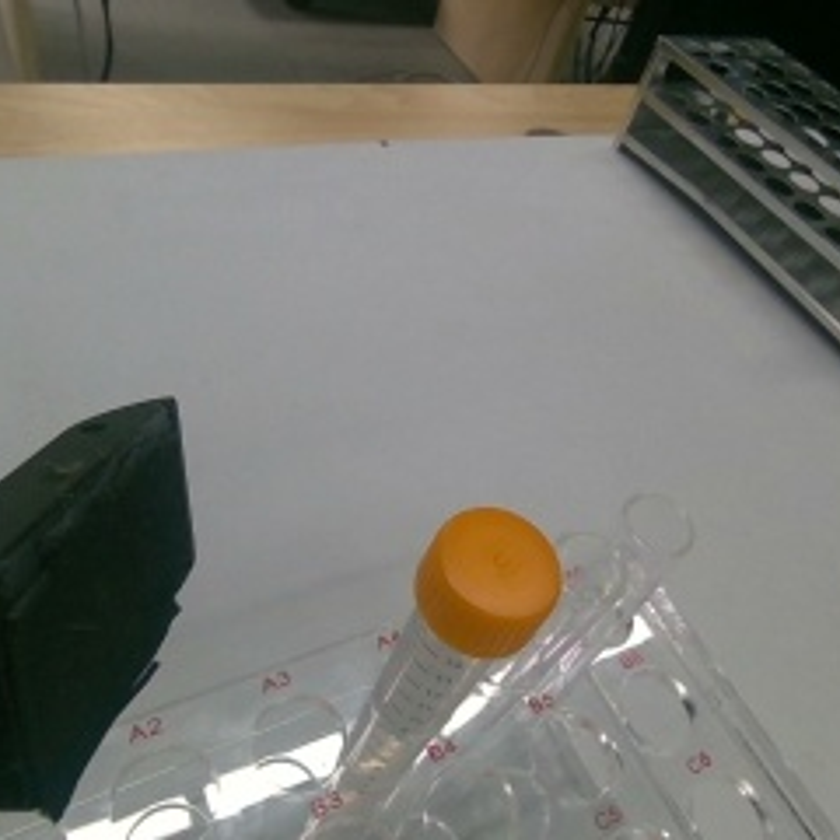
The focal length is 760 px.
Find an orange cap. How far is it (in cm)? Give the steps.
Pixel: (491, 568)
Opposite edges: (442, 640), (530, 522)
Apparent span = √((530 - 442)² + (640 - 522)²) = 147 px
True span ≈ 2.3 cm
Distance from the camera = focal length · true span / apparent span = 760 · 2.3 / 147 = 11.9 cm
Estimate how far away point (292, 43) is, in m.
1.990
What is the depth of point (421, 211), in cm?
39.0
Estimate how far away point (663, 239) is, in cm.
43.4
